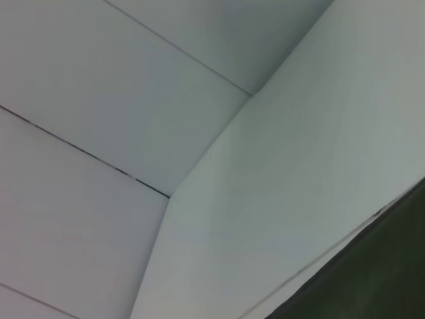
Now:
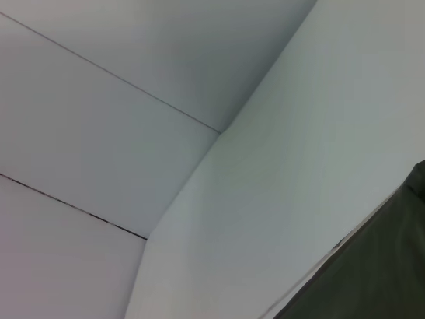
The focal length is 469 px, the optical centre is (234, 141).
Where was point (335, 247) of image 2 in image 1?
[373, 213]
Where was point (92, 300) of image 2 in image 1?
[116, 252]
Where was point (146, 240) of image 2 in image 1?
[169, 198]
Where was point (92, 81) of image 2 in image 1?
[125, 34]
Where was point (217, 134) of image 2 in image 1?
[248, 96]
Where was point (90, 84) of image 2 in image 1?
[123, 37]
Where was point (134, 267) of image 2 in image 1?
[157, 223]
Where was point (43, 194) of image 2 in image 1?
[71, 145]
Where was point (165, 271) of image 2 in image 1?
[188, 229]
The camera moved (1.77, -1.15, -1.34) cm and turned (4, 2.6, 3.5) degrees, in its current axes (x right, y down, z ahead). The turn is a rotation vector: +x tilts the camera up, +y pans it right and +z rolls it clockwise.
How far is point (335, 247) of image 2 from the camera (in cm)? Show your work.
Same point in image 1: (373, 213)
Lens distortion: small
With the camera's turn undone = (373, 213) rotated by (-4, -2.6, -3.5) degrees = (357, 238)
Shift in x = 357 − 335 = 22 px
Pixels from centre = 357 − 234 = 123 px
Depth = (focal length × move right − pixels from centre × move ahead) / shift = (469 × 1.77 − 123 × (-1.34)) / 22 = (830.13 − (-164.82)) / 22 = 994.95 / 22 = 45.2 cm
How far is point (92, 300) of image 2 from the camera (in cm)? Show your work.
Same point in image 1: (116, 252)
Lens distortion: small
With the camera's turn undone = (116, 252) rotated by (-4, -2.6, -3.5) degrees = (99, 297)
Shift in x = 99 − 92 = 7 px, too small to triangulate
Depth by eye ≈ 111.5 cm
